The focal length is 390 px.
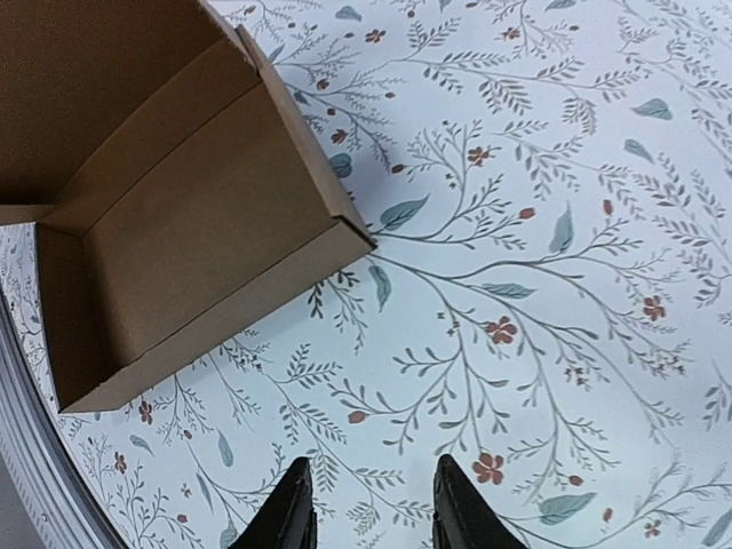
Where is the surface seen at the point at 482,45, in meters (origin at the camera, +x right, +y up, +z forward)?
(0.084, 0.166, 0.245)

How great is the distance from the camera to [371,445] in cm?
20.6

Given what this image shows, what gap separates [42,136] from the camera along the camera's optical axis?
197mm

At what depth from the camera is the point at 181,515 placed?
0.758 ft

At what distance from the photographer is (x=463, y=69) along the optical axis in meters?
0.24

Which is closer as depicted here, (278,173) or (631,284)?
(631,284)

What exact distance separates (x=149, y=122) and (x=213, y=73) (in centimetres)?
6.5

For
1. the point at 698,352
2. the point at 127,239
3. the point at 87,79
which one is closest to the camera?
the point at 698,352

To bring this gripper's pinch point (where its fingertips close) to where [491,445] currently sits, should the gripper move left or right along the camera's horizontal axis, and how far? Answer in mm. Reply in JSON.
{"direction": "right", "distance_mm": 65}

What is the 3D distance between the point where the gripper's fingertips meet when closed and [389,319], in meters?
0.13

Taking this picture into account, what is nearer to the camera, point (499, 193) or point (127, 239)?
point (499, 193)

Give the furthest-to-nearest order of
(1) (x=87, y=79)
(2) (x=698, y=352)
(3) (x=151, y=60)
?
1. (3) (x=151, y=60)
2. (1) (x=87, y=79)
3. (2) (x=698, y=352)

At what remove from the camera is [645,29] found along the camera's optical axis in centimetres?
20.8

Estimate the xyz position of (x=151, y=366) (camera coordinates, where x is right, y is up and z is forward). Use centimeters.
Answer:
(-14.3, -6.3, 22.7)

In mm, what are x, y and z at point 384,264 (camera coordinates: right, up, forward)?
(10, 4, 229)

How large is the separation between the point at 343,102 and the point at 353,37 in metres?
0.07

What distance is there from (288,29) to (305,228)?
209 millimetres

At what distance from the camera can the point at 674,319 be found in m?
0.17

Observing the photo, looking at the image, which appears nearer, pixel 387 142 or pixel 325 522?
pixel 325 522

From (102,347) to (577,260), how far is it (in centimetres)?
36.5

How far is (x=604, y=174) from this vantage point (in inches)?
7.86

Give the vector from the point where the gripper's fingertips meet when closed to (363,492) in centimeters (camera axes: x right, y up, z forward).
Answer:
(-0.4, -7.4, 10.8)

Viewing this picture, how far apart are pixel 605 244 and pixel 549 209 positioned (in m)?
0.04

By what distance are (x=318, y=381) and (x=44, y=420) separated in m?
0.37

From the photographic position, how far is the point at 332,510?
20.3 cm

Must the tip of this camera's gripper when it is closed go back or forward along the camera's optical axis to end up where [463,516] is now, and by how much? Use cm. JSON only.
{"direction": "back", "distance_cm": 3.0}

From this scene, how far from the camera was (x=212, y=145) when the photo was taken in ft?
0.94
